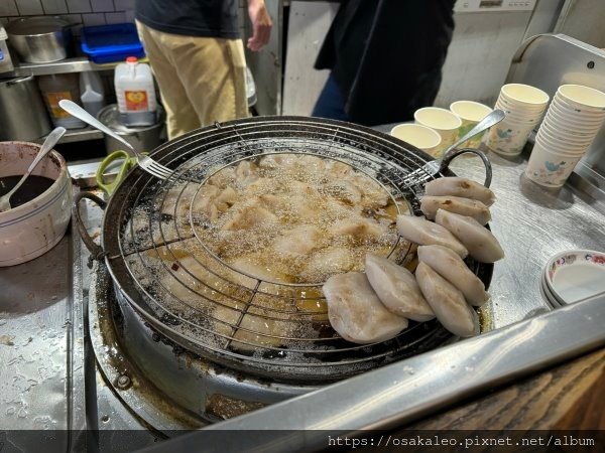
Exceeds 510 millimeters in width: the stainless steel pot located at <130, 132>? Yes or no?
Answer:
No.
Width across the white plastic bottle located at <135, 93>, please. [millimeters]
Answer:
141 millimeters.
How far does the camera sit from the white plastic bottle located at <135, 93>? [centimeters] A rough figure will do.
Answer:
200 centimeters.
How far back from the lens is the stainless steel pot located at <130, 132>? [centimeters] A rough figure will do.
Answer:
205 centimeters.
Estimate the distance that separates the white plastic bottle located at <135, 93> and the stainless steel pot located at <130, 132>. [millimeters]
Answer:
146 millimeters.
